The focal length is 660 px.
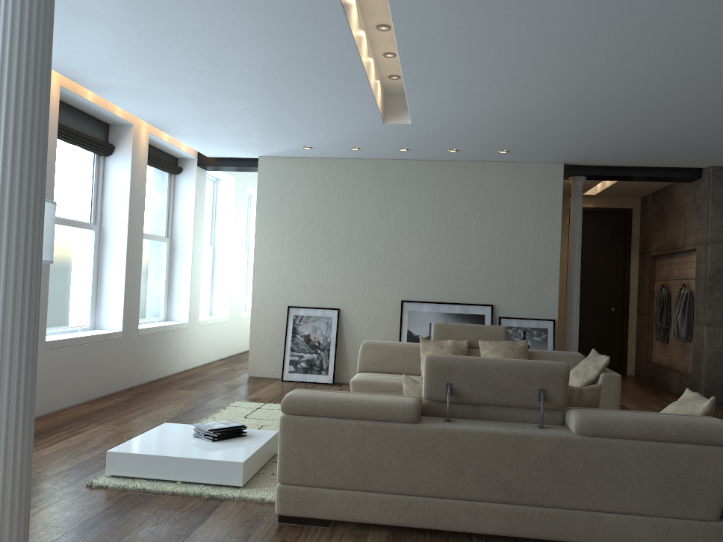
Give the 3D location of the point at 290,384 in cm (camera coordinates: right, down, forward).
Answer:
(-91, 145, 851)

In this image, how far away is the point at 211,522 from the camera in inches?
140

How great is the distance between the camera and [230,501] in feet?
12.9

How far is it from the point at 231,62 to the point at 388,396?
2949mm

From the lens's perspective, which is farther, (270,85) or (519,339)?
(519,339)

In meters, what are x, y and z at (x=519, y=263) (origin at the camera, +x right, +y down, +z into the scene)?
(2.03, -0.09, 8.53)

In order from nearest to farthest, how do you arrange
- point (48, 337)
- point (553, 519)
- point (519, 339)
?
point (553, 519), point (48, 337), point (519, 339)

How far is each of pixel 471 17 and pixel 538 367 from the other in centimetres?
216

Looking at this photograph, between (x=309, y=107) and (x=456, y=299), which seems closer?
(x=309, y=107)

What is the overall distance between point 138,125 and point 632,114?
5.25 meters

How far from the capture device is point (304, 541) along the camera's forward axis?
133 inches

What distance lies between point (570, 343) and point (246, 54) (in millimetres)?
5909

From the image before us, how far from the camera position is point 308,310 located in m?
8.82

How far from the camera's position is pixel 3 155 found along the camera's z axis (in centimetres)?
176

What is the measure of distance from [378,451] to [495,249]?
17.9 ft

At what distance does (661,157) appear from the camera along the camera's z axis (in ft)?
26.0

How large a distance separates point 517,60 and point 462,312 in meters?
4.28

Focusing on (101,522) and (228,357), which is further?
(228,357)

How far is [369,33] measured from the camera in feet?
17.1

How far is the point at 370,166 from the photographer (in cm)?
880

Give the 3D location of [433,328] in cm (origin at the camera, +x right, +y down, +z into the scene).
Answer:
(78, 62, 718)

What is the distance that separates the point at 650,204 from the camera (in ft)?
35.0

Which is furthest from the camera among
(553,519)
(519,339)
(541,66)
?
(519,339)
